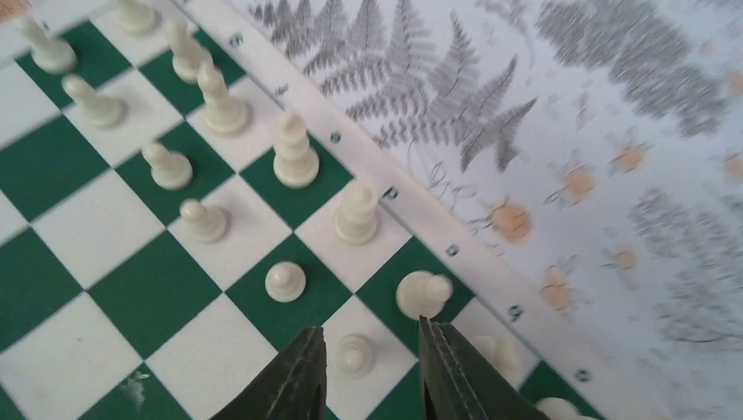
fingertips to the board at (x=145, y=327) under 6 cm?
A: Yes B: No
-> B
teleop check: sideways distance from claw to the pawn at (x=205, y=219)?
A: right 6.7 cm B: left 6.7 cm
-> B
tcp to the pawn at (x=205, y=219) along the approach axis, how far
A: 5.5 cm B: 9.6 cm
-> A
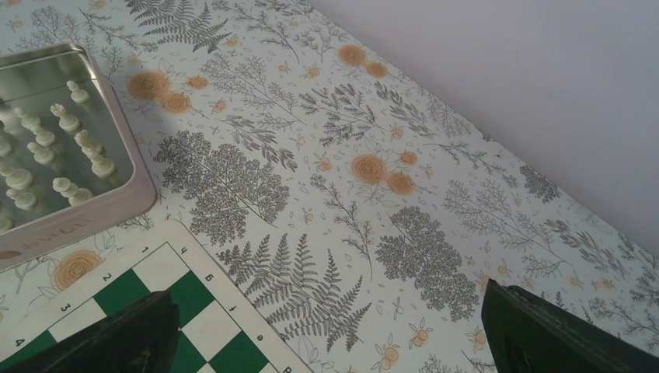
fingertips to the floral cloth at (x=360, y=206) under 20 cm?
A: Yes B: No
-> B
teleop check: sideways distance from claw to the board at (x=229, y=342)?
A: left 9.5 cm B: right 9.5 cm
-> A
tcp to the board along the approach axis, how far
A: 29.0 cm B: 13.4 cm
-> B
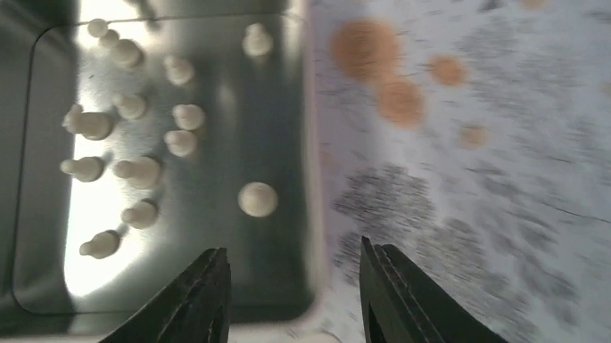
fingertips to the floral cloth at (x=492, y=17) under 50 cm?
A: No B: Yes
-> B
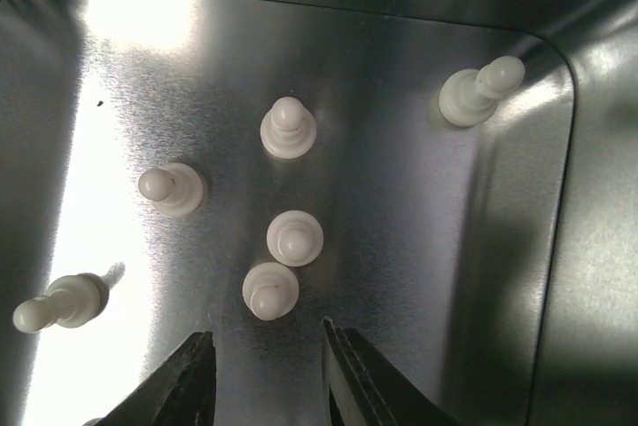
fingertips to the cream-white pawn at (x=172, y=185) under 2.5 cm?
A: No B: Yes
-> A
